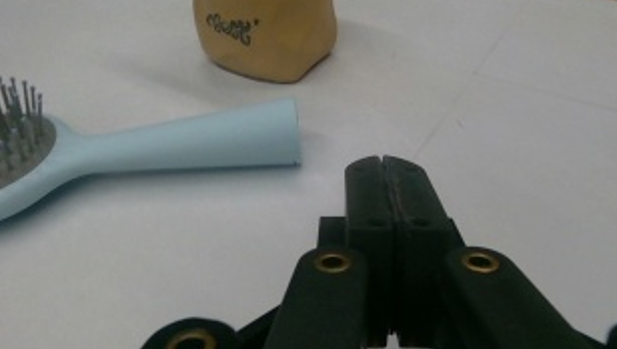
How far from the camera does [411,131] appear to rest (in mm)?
219

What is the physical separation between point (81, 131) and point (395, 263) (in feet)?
0.71

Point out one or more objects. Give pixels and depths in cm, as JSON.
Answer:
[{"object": "hairbrush", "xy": [73, 157], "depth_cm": 19.9}]

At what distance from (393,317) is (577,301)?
0.337 feet

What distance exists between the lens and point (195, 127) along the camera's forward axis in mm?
197

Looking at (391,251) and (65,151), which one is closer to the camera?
(391,251)

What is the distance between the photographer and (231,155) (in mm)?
197

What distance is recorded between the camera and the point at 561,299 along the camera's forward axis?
14.5 centimetres

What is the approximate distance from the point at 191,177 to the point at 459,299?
0.538ft

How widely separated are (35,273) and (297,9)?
0.558 ft

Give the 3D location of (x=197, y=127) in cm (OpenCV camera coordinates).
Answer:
(-4.8, -2.1, 19.7)

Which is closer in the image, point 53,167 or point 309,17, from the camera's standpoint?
point 53,167

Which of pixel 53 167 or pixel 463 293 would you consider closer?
pixel 463 293

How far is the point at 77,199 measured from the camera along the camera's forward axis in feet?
0.67

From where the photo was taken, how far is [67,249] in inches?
7.21

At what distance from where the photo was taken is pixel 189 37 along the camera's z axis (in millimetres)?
314

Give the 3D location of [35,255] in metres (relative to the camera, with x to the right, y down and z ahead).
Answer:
(-0.109, 0.032, 0.182)

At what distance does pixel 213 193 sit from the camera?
0.653ft
